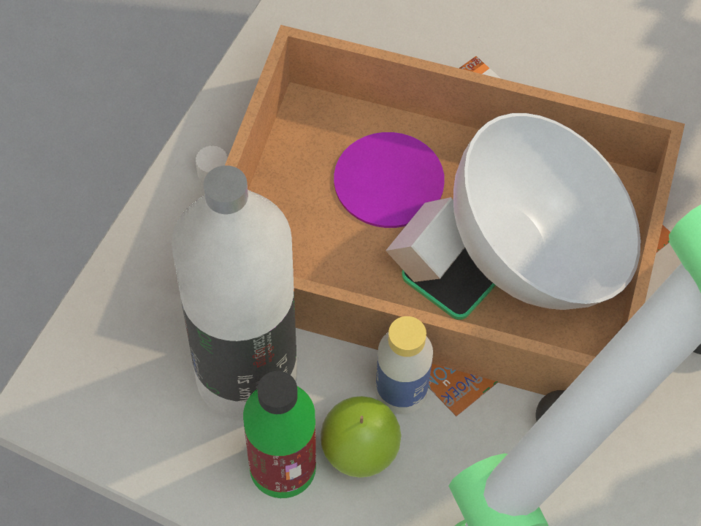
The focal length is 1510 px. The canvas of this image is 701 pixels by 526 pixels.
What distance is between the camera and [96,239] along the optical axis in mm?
2243

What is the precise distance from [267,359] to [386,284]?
0.192 metres

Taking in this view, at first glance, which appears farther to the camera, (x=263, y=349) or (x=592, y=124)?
(x=592, y=124)

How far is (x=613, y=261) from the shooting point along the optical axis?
1.325m

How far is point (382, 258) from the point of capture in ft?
4.464

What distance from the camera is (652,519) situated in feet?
4.094

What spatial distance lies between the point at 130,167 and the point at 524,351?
1188mm

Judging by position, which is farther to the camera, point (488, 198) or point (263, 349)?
point (488, 198)

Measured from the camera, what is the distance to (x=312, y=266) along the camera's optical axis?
1356 millimetres

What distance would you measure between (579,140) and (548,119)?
0.119 ft

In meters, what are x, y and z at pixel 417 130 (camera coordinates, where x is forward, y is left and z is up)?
(1.429, -0.063, 0.126)

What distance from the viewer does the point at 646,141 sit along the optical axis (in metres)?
1.371

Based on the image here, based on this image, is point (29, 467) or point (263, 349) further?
point (29, 467)

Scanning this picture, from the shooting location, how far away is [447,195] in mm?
1394

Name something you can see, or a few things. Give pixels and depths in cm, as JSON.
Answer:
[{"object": "bottle", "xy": [404, 366], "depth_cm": 121.4}, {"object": "cap", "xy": [209, 160], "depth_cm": 138.6}]

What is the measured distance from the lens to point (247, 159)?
1.359 metres

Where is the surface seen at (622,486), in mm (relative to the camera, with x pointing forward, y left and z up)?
(1262, -228, -187)

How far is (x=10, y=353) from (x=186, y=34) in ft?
2.007
